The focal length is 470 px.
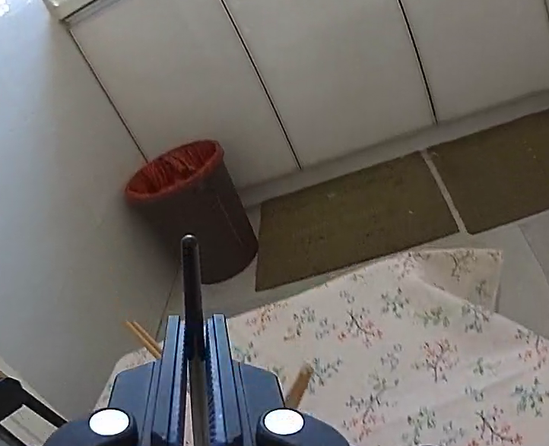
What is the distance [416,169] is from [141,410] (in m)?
1.231

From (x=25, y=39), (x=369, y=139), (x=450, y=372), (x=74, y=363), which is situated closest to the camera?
(x=450, y=372)

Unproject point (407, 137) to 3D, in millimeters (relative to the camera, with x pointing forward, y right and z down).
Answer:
(1247, 371, -232)

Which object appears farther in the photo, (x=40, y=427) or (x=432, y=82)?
(x=432, y=82)

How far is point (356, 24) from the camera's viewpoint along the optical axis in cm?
105.4

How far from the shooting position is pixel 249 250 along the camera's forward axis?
3.933ft

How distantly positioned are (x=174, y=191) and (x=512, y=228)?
0.744m

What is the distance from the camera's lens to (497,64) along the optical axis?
109.2cm

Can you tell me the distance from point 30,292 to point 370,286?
573mm

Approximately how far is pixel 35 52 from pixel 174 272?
2.265 feet

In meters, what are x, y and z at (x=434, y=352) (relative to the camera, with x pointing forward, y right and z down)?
(0.489, 0.182, 0.142)

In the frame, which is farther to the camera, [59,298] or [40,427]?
[59,298]

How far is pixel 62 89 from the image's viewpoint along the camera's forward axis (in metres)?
0.990

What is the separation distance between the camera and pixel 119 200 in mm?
1104

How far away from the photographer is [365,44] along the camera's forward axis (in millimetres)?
1082

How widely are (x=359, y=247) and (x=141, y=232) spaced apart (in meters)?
0.544

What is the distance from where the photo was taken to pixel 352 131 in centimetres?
123.3

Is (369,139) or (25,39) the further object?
(369,139)

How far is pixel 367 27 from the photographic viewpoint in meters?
1.057

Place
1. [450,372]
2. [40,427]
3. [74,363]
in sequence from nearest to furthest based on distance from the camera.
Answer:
[450,372] → [40,427] → [74,363]

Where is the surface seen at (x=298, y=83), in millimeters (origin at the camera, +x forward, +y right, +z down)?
(1151, 67, -349)

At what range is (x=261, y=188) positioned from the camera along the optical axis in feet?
4.447

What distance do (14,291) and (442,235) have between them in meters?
0.871
